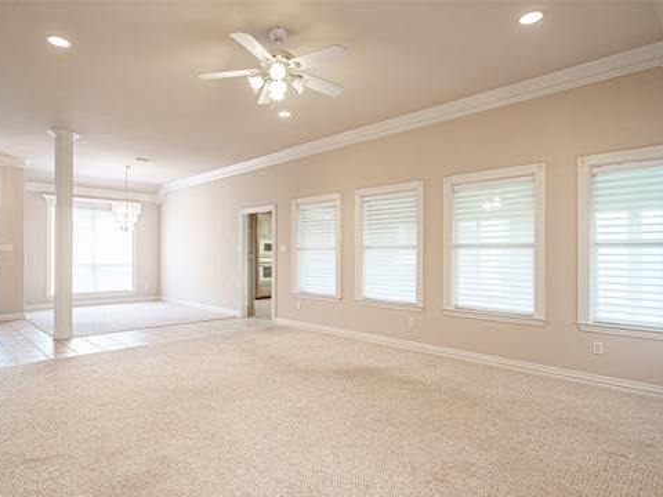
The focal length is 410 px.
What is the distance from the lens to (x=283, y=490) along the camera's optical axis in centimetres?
213

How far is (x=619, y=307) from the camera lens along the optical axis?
391 cm

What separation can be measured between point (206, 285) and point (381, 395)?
19.2 ft

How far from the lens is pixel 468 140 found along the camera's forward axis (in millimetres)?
4787

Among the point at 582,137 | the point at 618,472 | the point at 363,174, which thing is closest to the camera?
the point at 618,472

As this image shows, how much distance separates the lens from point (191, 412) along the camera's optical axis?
3.11 m

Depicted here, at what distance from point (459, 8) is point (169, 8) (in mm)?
2039

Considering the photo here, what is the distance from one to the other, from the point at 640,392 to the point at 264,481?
11.1 feet

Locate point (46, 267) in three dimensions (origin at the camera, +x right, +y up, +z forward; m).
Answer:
(-6.05, -0.40, 8.25)

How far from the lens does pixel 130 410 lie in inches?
122

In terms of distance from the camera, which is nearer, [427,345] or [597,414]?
[597,414]

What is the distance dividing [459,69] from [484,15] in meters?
0.90

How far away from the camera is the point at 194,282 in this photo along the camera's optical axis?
891 cm

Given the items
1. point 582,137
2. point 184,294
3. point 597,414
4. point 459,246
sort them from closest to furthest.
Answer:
point 597,414 < point 582,137 < point 459,246 < point 184,294

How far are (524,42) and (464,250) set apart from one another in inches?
86.8

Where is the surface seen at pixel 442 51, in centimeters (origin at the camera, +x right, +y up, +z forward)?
(93, 168, 359)

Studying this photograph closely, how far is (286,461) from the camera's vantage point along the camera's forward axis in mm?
2423

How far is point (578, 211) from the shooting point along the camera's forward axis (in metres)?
4.07

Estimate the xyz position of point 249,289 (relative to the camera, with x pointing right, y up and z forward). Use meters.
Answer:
(-1.59, -0.78, 7.78)

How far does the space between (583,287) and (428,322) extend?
167cm

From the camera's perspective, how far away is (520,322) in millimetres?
4402

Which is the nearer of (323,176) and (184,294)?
(323,176)

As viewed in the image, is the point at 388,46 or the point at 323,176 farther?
the point at 323,176
